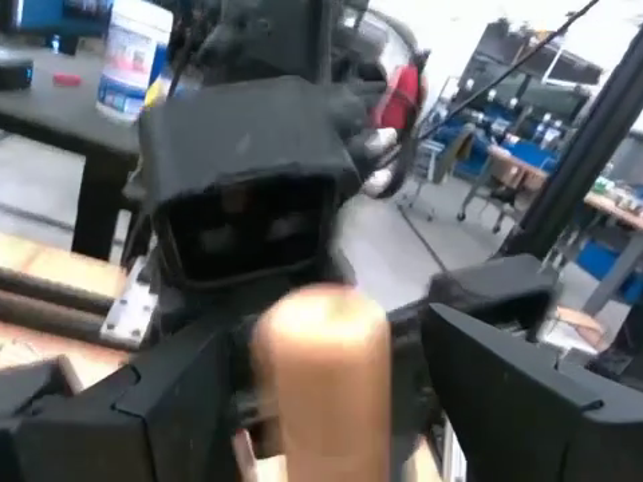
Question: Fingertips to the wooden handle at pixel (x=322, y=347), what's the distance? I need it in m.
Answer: 0.025 m

